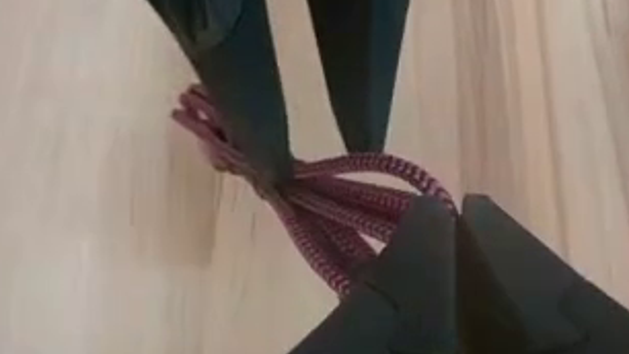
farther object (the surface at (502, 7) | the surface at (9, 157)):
The surface at (502, 7).
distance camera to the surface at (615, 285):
0.307 m.
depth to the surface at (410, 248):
0.084 m.
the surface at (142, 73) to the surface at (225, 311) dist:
0.110 m.
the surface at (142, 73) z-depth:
0.302 m.
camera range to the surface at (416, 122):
0.315 m.
